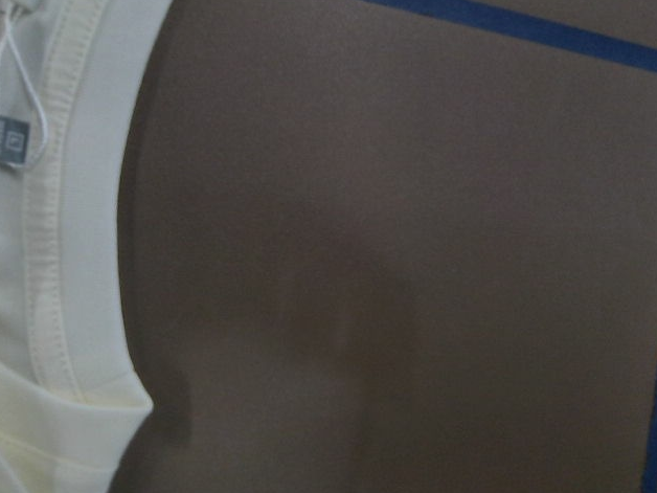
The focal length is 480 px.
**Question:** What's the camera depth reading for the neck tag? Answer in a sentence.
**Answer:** The depth of the neck tag is 0.149 meters.

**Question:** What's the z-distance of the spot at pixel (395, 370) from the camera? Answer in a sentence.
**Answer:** The estimated depth of the spot at pixel (395, 370) from the camera is 0.188 meters.

